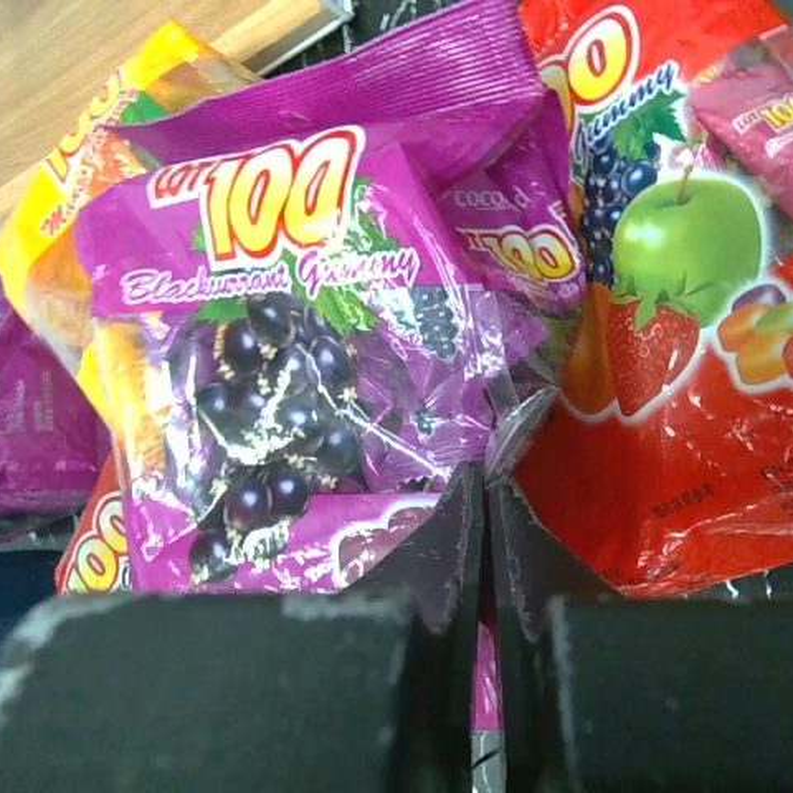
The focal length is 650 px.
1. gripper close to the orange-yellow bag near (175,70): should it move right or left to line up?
Left.
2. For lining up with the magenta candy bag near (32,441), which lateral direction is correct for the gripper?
Left.
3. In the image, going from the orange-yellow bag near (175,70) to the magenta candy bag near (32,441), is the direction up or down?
Down.
